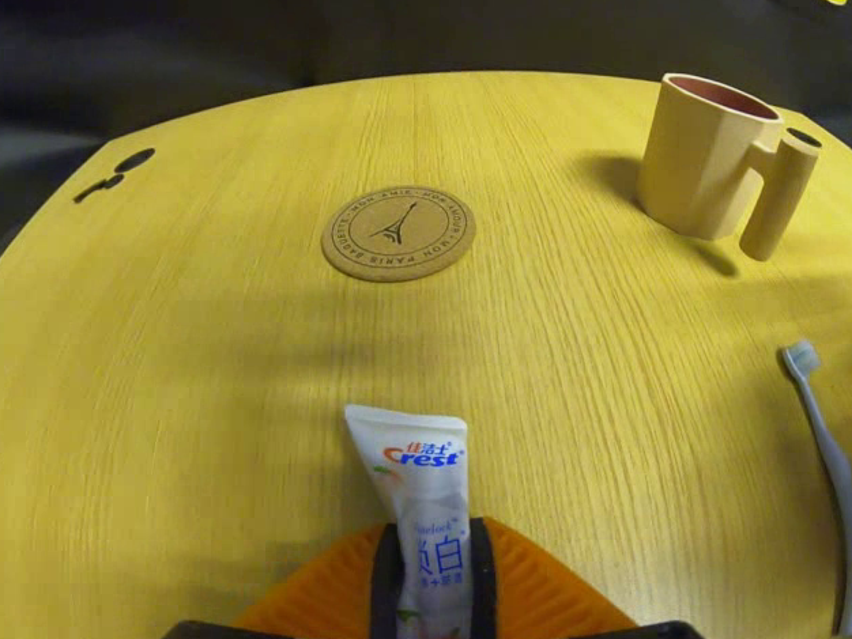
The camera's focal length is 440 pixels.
(1) Camera-to-beige cup range in m? Roughly is fine. Format: JSON
Solution: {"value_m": 0.18}
(2) Looking at the picture, what's the actual width of the round cork coaster in m? Roughly is fine. Format: JSON
Solution: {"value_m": 0.09}
(3) Tell which is farther away: the round cork coaster or the wooden desktop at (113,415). Format: JSON
Solution: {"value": "round cork coaster"}
(4) Find the real distance, not the image one, between the round cork coaster at (398,234) and the white toothpaste tube at (426,496). (Unit: m) Roughly is fine. Format: JSON
Solution: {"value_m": 0.18}
